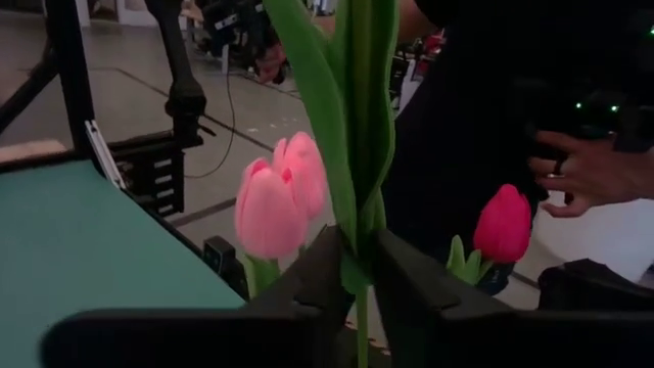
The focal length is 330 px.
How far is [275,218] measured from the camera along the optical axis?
0.133 m

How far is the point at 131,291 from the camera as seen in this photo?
457mm

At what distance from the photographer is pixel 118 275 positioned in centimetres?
47.4

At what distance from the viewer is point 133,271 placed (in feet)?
1.596

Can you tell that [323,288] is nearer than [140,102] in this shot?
Yes

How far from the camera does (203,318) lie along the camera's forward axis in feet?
0.113

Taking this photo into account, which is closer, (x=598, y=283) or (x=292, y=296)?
(x=292, y=296)

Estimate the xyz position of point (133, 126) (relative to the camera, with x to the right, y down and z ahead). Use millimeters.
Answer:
(-1752, -544, 2940)

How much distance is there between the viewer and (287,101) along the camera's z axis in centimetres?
474.0

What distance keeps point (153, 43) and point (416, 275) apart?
6409mm

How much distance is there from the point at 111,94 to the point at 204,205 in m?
2.233

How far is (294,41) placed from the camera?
0.289 feet

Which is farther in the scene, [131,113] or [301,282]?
[131,113]

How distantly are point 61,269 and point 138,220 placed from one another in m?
0.139

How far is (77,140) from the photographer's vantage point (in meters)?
0.683

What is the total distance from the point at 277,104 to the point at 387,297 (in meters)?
4.653

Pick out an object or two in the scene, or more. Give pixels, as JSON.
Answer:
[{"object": "red tulip", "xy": [503, 222]}]

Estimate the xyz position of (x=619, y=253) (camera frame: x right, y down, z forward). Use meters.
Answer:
(1.829, 0.415, 2.059)
